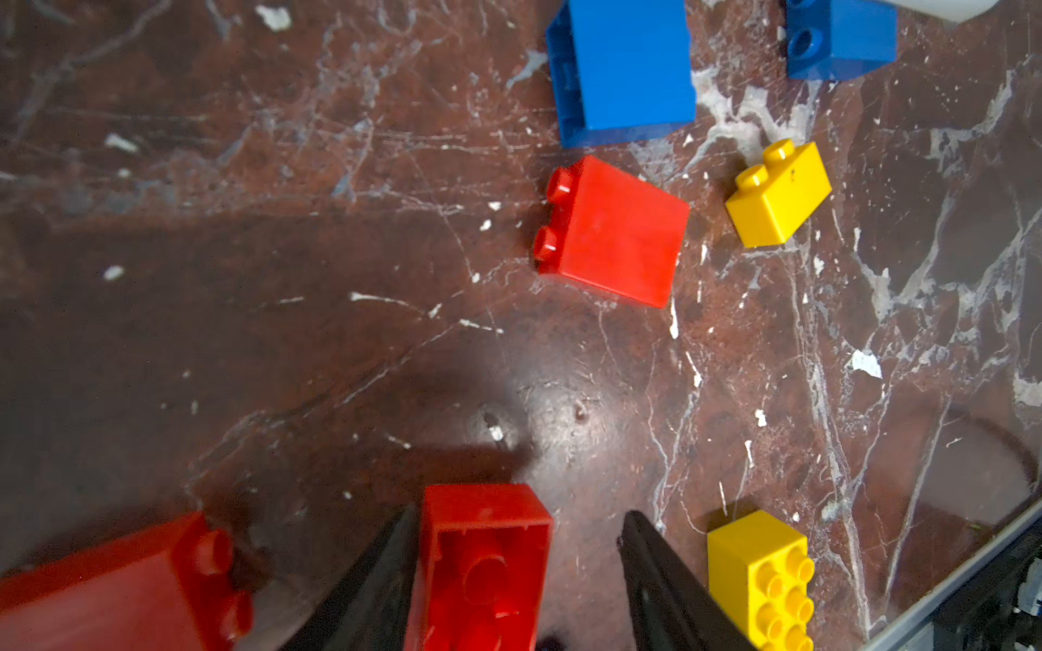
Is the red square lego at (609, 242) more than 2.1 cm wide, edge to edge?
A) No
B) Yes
B
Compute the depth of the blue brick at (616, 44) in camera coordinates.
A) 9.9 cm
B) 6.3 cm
A
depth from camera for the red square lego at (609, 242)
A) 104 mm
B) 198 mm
A
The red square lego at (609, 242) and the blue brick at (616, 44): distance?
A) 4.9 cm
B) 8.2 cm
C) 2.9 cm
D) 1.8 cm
A
